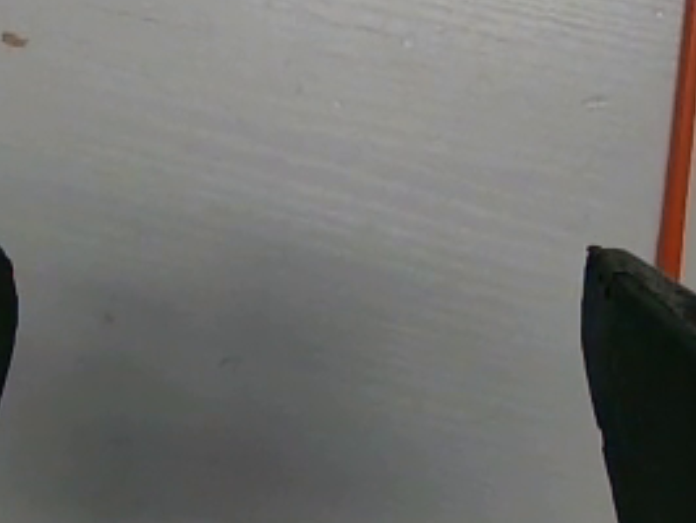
depth of the point at <650, 40> -> 27 cm
What is the distance between the camera and the point at <3, 435>? -> 29 cm
What's the range from the camera to the point at <383, 236>? -> 28 cm
